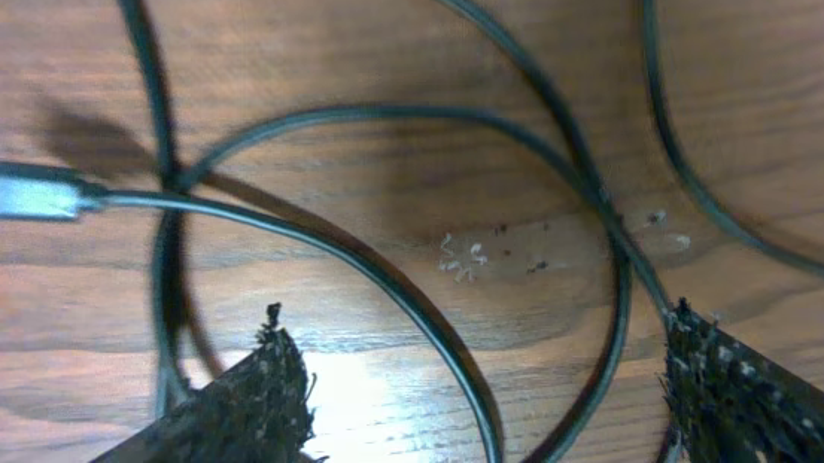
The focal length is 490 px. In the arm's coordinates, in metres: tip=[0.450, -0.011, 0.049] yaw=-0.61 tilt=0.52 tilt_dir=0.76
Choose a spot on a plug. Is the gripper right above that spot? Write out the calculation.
Plug: pixel (45, 192)
Spot straight below the gripper: (452, 319)
Gap right in the picture ≈ -0.115 m
Gap up in the picture ≈ 0.038 m
Picture right, in the arm's axes = (cos(yaw), sin(yaw)) = (cos(-0.61), sin(-0.61)) = (0.820, -0.573)
Picture up, in the arm's axes = (-sin(yaw), cos(yaw)) = (0.573, 0.820)
Move = gap right · picture right + gap up · picture up = -0.115 · (0.820, -0.573) + 0.038 · (0.573, 0.820) = (-0.073, 0.097) m
Goal = tip + move = (0.450, -0.011) + (-0.073, 0.097) = (0.377, 0.086) m
Length of the move = √((-0.073)² + 0.097²) = 0.121 m
Lined up (within 0.02 m)? 0.121 ≥ 0.02, so no
